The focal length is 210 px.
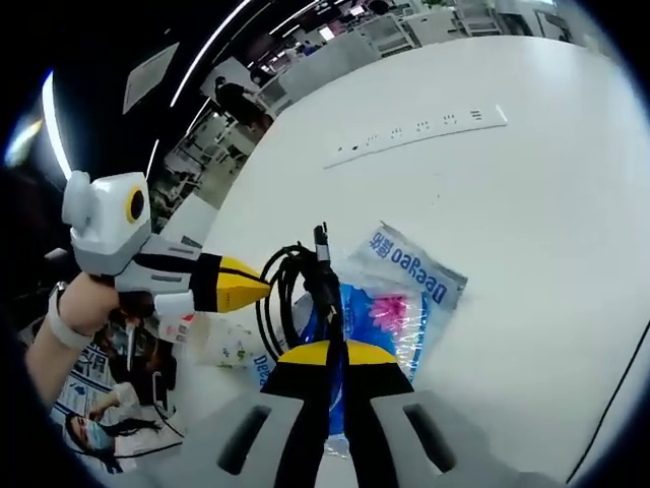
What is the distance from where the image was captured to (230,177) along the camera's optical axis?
3774 millimetres

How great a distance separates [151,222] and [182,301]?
5.659m

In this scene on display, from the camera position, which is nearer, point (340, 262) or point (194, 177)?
point (340, 262)

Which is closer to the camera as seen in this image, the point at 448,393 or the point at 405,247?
the point at 448,393

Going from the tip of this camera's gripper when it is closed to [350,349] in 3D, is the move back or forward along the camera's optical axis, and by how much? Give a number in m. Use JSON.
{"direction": "back", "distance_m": 0.032}

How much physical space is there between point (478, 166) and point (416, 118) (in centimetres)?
14.9

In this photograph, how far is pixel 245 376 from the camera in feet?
0.757

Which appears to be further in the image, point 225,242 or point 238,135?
point 238,135

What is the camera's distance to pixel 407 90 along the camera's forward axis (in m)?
0.330

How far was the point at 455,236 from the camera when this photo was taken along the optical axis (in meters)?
0.168

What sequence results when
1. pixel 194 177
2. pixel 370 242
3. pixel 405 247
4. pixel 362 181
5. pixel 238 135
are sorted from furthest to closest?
pixel 194 177 → pixel 238 135 → pixel 362 181 → pixel 370 242 → pixel 405 247

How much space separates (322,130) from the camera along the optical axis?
43.6 centimetres

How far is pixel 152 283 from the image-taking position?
110 millimetres

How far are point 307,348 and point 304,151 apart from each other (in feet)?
1.397

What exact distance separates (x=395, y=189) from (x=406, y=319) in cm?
14.8

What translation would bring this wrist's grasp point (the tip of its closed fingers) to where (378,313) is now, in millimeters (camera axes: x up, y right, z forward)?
(4, 22, 31)

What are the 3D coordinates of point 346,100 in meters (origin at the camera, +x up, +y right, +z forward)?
(0.387, 0.030, 0.468)

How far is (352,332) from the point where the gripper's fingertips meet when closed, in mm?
29

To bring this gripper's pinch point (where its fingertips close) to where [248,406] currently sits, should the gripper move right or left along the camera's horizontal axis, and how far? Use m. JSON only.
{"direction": "left", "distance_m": 0.039}

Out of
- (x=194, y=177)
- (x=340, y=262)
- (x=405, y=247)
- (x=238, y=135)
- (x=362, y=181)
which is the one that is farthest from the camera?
(x=194, y=177)

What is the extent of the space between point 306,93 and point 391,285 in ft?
3.213

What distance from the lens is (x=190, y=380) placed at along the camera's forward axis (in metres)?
0.310

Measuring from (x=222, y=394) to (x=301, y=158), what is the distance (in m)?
0.466

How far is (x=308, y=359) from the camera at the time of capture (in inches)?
3.31

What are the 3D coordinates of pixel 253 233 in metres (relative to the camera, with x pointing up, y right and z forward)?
(0.026, -0.155, 0.385)

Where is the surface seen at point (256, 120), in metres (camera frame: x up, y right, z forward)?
(1.966, -1.226, 2.744)

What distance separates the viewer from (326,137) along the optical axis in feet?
1.326
